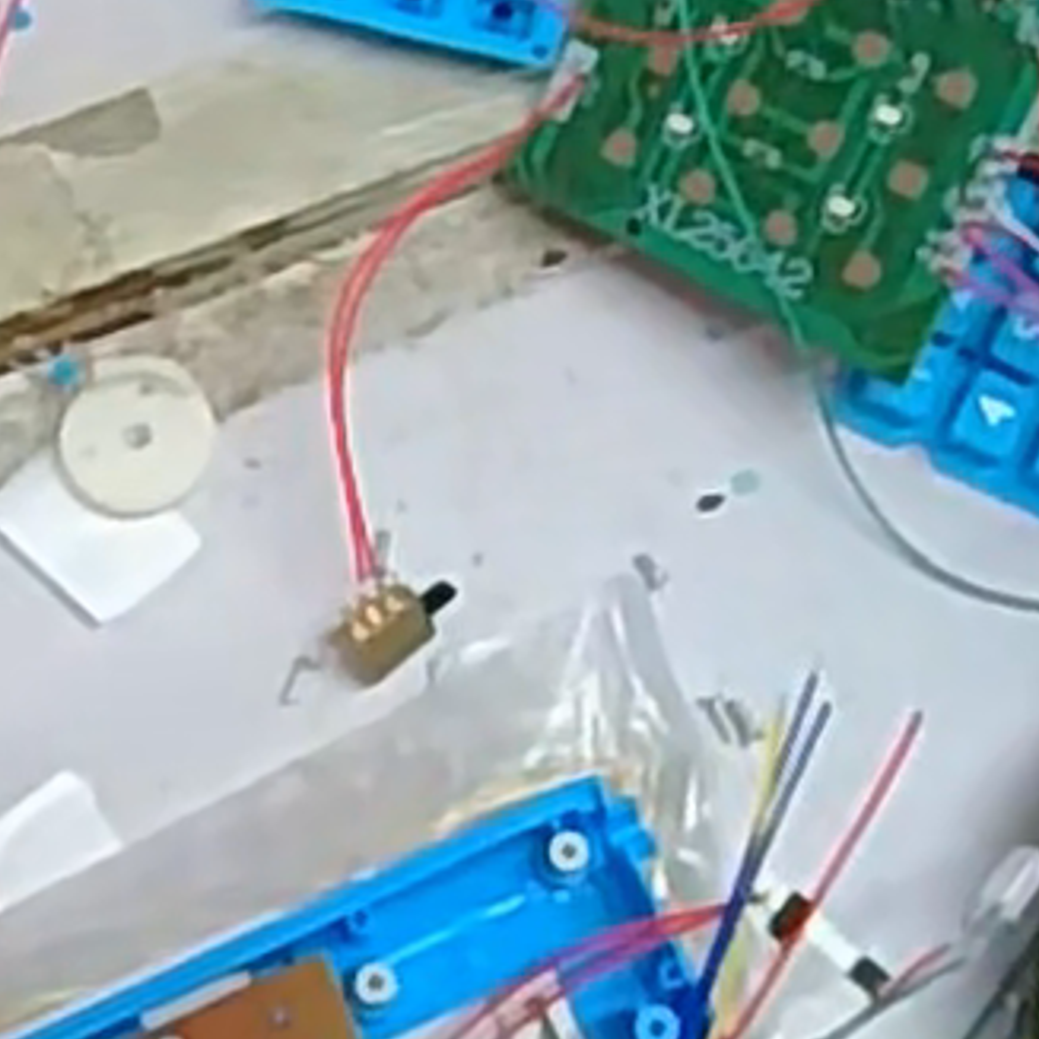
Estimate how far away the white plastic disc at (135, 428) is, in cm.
34.1
